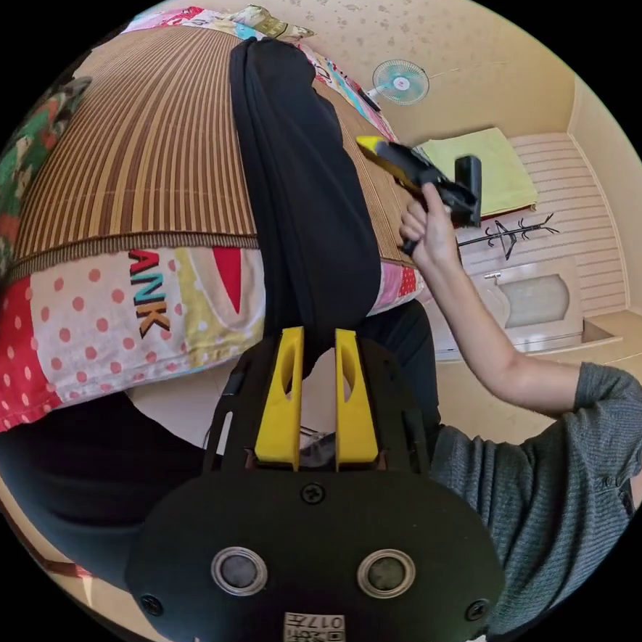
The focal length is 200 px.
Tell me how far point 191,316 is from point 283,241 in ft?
0.294

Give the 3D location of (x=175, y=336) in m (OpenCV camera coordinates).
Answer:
(-0.094, 0.008, 0.114)

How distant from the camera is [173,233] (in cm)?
10.5

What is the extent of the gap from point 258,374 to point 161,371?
0.086 metres

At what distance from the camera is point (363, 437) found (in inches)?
2.53

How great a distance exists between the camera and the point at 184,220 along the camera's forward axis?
11.1 cm

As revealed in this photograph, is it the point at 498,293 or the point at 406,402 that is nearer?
the point at 406,402

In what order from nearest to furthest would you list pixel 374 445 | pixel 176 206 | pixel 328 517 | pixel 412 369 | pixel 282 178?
pixel 328 517 → pixel 374 445 → pixel 176 206 → pixel 282 178 → pixel 412 369

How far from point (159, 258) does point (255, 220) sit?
0.085m

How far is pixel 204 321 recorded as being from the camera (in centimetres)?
12.8

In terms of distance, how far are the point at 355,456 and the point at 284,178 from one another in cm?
20.3

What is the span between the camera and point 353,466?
0.188 ft

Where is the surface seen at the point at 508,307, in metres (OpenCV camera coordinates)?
(1.753, -0.157, 1.453)

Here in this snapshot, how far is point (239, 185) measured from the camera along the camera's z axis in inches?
5.96

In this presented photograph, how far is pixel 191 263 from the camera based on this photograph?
116mm

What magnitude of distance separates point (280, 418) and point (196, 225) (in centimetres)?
13.1

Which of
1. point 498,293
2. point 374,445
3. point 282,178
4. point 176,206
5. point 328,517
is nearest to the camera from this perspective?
point 328,517

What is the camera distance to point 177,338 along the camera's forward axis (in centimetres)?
11.5

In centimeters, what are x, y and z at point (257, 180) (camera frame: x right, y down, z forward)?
(-5.6, -12.5, 15.4)

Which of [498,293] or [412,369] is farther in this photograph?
[498,293]

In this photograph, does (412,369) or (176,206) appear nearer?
(176,206)

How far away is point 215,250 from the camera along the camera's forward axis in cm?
12.9

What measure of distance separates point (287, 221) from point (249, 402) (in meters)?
0.138
